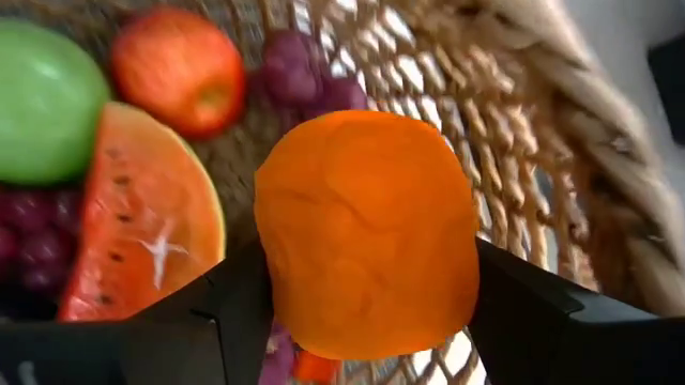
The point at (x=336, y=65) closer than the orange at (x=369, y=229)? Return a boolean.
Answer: false
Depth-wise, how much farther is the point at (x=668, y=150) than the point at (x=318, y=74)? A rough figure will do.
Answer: 1.70 m
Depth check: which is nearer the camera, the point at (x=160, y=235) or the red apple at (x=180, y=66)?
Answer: the point at (x=160, y=235)
